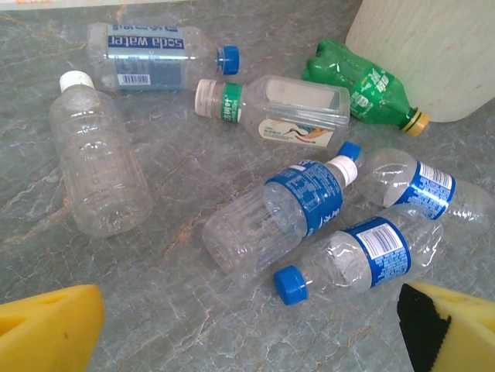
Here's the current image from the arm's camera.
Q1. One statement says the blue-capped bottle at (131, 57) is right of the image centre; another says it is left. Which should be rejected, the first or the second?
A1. the first

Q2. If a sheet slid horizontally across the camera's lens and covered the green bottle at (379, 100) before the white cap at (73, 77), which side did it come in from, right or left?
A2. right

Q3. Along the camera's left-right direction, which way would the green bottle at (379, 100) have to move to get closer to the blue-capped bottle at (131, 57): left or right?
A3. left

